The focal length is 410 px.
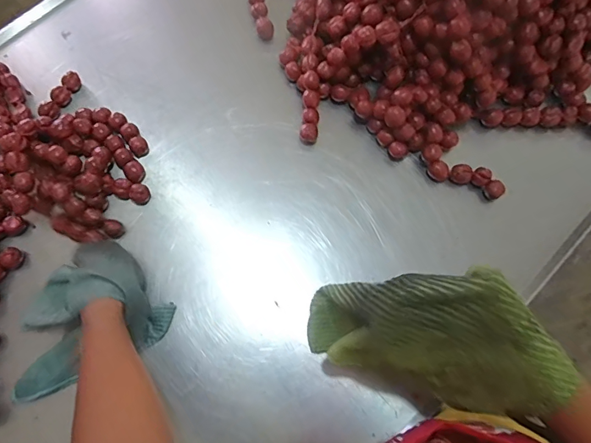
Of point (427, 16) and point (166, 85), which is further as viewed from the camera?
point (166, 85)

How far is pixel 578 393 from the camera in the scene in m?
0.427

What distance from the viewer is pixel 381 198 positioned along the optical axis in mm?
766

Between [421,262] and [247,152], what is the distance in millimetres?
366

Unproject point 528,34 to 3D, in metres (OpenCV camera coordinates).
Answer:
(0.407, -0.328, 0.755)

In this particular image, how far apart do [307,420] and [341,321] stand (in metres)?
0.174

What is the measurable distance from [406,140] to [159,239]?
47.5 cm

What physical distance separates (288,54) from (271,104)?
0.102 m

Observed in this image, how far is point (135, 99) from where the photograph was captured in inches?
30.88

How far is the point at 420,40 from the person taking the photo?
752 mm

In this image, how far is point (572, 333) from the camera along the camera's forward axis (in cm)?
153.6

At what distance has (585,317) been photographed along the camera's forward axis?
1544mm

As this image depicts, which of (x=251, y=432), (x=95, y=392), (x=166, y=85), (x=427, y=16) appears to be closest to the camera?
(x=95, y=392)

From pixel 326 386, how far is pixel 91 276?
0.403 metres

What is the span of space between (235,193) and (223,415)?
1.206ft

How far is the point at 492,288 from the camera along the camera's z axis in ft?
1.352

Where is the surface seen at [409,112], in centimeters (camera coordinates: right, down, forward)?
(20.4, -19.7, 75.8)

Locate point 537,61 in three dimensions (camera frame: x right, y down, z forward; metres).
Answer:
(0.424, -0.282, 0.758)

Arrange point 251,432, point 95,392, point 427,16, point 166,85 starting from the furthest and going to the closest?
point 166,85 → point 427,16 → point 251,432 → point 95,392

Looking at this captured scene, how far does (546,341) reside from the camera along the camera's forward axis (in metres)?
0.417

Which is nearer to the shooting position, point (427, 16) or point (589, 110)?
point (427, 16)

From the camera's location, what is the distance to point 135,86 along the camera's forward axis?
0.790m

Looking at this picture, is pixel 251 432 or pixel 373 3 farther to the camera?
pixel 373 3
